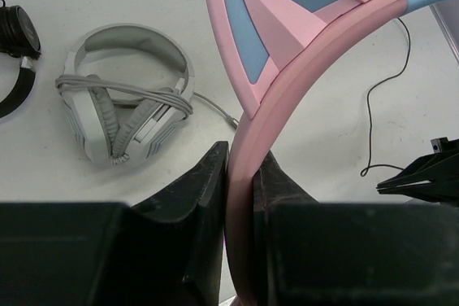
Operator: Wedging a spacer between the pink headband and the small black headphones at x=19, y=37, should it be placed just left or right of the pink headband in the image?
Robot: left
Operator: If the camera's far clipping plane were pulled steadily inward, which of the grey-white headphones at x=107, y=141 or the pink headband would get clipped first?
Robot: the grey-white headphones
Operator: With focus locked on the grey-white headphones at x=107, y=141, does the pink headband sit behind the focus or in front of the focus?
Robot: in front of the focus
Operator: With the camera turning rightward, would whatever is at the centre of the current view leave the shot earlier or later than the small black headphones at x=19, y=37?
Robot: later
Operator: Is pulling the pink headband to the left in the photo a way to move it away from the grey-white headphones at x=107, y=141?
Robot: no
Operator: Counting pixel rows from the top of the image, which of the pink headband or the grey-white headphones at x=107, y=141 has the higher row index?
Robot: the grey-white headphones
